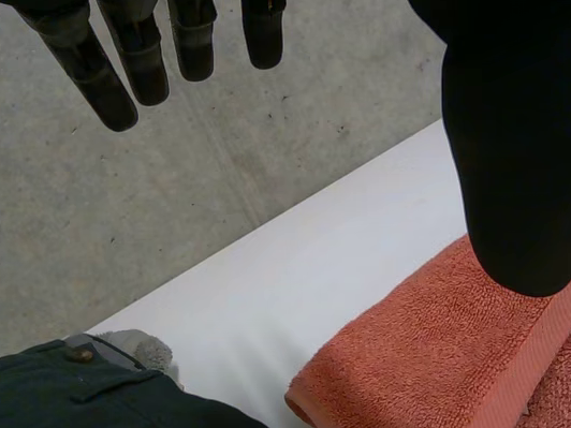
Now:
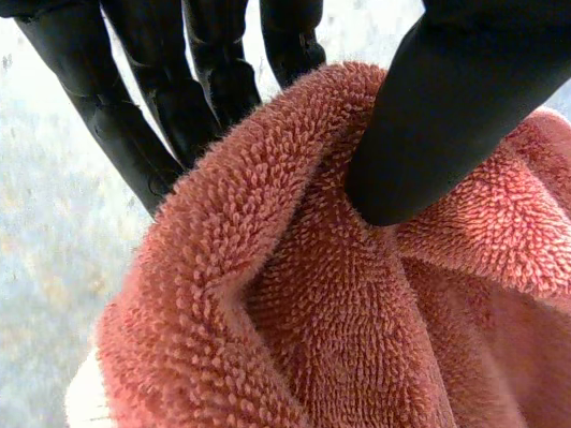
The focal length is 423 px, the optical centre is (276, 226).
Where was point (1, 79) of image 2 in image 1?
out of view
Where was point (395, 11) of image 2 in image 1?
out of view
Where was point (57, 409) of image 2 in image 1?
out of view
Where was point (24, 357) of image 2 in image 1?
out of view
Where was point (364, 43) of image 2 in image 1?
out of view
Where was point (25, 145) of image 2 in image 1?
out of view
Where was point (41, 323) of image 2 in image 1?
out of view
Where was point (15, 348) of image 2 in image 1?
out of view
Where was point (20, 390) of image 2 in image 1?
out of view
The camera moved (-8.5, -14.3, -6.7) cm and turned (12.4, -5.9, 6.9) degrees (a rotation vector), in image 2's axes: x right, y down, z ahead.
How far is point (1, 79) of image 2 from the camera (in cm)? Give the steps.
Match in image 1: out of view, so can't triangulate
Depth ≈ 62.8 cm
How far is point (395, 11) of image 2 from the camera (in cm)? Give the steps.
Match in image 1: out of view, so can't triangulate
Depth ≈ 84.9 cm
